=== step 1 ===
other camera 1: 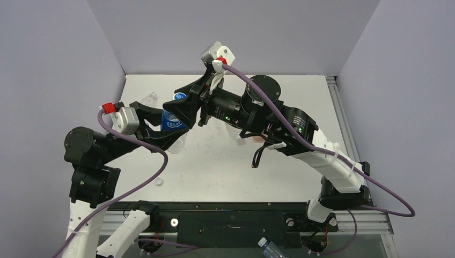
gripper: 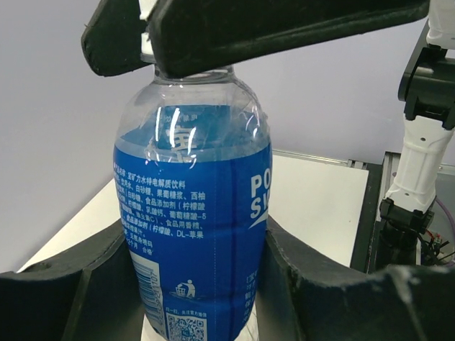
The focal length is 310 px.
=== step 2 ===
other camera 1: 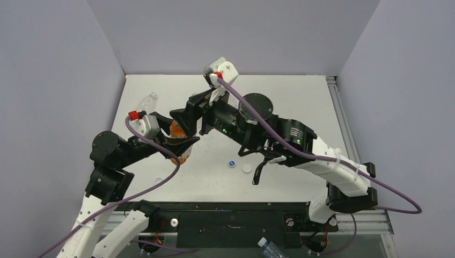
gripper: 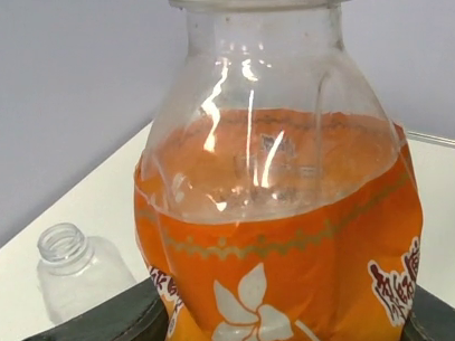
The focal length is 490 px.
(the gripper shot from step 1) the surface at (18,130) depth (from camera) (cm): 66.4
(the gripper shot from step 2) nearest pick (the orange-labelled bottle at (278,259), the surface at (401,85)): orange-labelled bottle at (278,259)
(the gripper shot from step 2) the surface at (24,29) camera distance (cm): 75.8
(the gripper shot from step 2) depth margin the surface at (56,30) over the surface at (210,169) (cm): 73.5
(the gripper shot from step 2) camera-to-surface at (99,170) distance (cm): 91.4
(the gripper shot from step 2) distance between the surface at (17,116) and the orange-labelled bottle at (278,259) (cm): 78.9
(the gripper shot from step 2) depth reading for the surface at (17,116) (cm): 78.3
